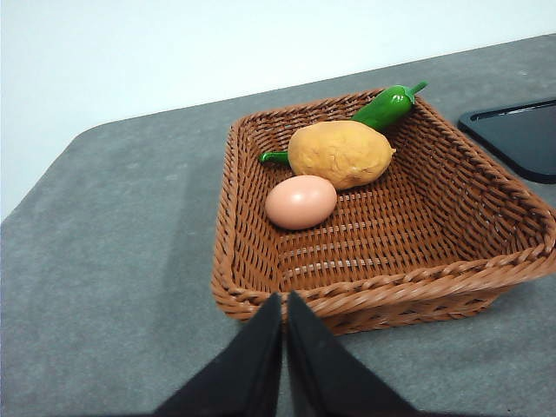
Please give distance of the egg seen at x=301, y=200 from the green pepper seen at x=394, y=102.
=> 0.149 m
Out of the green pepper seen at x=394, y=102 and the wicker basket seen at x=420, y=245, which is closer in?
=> the wicker basket
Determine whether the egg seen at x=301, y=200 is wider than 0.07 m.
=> no
